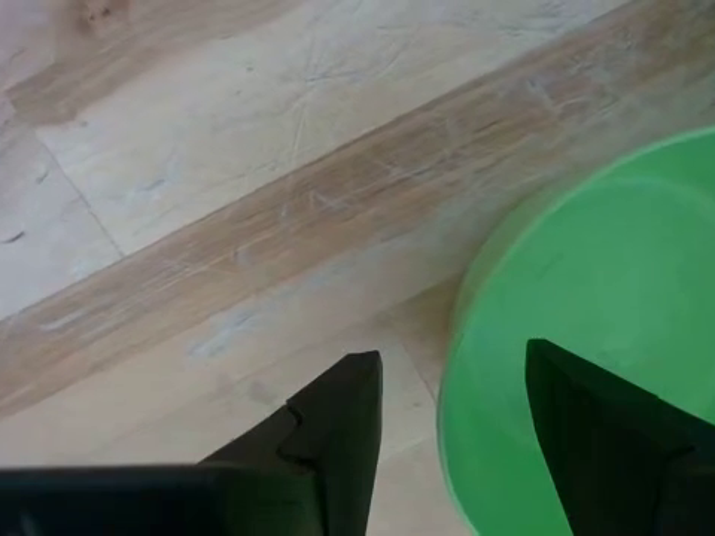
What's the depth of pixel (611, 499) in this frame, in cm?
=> About 6.6 centimetres.
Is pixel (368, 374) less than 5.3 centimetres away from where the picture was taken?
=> No.
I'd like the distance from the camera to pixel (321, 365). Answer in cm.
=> About 14.6 centimetres.
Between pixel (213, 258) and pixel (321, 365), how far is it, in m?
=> About 0.044 metres.
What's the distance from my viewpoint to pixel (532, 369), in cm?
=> About 9.8 centimetres.
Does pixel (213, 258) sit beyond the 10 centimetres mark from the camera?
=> Yes.
